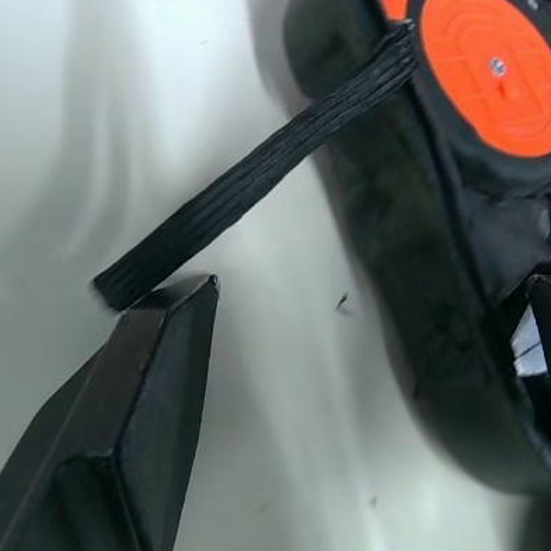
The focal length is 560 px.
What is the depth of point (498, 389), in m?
0.101
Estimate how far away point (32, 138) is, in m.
0.098
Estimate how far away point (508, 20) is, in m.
0.134
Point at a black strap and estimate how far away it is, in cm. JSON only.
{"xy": [261, 173], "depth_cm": 9.1}
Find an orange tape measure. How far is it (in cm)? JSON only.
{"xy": [499, 55], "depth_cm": 12.7}
